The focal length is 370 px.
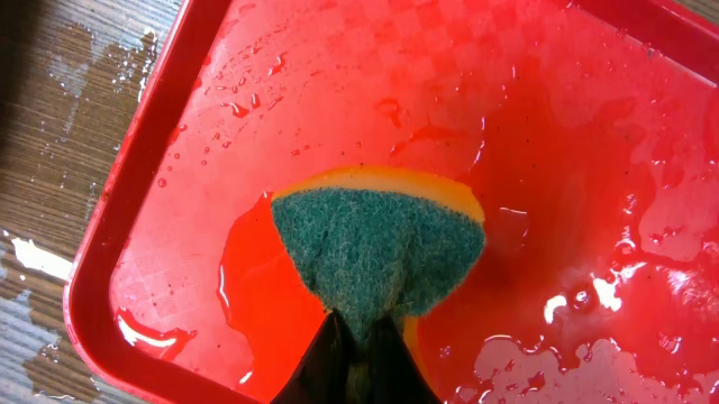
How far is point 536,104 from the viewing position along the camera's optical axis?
0.194m

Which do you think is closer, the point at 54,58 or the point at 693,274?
the point at 54,58

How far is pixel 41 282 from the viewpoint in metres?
0.201

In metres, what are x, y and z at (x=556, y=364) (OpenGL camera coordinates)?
(0.116, -0.095, -0.212)

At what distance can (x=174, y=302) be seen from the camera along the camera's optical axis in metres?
0.202

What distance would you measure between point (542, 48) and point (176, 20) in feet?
0.603

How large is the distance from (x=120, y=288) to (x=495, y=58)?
0.783 feet

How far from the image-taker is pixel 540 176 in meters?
0.199

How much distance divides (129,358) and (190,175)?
0.350 feet

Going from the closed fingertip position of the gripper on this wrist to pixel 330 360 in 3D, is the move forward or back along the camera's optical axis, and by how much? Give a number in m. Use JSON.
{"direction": "back", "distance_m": 0.027}

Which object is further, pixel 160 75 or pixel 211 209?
pixel 211 209

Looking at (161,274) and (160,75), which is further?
(161,274)

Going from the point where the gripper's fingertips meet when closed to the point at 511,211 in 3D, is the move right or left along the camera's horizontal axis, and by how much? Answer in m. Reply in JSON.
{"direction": "right", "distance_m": 0.085}

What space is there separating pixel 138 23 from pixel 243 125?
7.4cm

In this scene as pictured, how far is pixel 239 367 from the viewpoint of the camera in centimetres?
20.8

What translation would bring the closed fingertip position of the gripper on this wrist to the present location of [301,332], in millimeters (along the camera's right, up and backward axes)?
(-32, -40, -111)

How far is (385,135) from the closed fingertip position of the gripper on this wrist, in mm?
122

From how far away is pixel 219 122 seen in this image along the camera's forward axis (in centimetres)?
19.1

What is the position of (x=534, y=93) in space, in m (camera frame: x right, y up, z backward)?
(0.093, 0.059, -0.193)

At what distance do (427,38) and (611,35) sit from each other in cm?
9.8

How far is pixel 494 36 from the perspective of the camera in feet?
0.621

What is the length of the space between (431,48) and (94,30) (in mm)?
174

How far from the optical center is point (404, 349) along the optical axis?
2.87 inches

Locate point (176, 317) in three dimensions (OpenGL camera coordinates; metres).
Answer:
(-0.103, -0.064, -0.203)

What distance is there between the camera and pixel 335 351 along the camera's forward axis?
0.072 m
